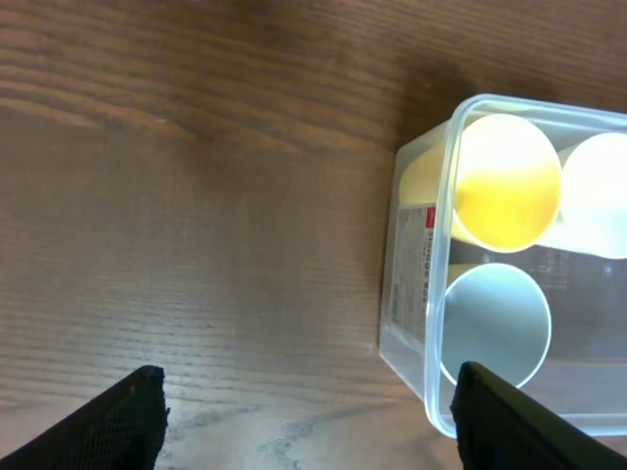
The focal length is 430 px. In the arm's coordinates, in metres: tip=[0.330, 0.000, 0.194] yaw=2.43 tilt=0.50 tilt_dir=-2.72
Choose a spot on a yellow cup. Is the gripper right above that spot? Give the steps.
Yellow cup: pixel (508, 184)
Where the gripper would land: (235, 288)
Gap right in the picture ~ 0.166 m
Gap up in the picture ~ 0.071 m
Picture right, in the arm's axes = (cos(yaw), sin(yaw)) = (cos(2.43), sin(2.43)) = (-0.757, 0.653)
Picture up, in the arm's axes = (-sin(yaw), cos(yaw)) = (-0.653, -0.757)
Move = gap right * picture right + gap up * picture up = 0.166 * (-0.757, 0.653) + 0.071 * (-0.653, -0.757) = (-0.172, 0.055) m
Target = tip + move = (0.330, 0.000) + (-0.172, 0.055) = (0.158, 0.055) m
Distance to move = sqrt((-0.172)**2 + 0.055**2) = 0.181 m
Lined up (within 0.02 m)? 0.181 >= 0.02, so no
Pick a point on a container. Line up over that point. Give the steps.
Container: pixel (625, 379)
Where the gripper would land: (235, 288)
Gap right in the picture ~ 0.331 m
Gap up in the picture ~ -0.082 m
Picture right, in the arm's axes = (cos(yaw), sin(yaw)) = (cos(2.43), sin(2.43)) = (-0.757, 0.653)
Picture up, in the arm's axes = (-sin(yaw), cos(yaw)) = (-0.653, -0.757)
Move = gap right * picture right + gap up * picture up = 0.331 * (-0.757, 0.653) + (-0.082) * (-0.653, -0.757) = (-0.197, 0.278) m
Target = tip + move = (0.330, 0.000) + (-0.197, 0.278) = (0.133, 0.278) m
Distance to move = sqrt((-0.197)**2 + 0.278**2) = 0.341 m
Lined up before moving (within 0.02 m)? 0.341 >= 0.02, so no
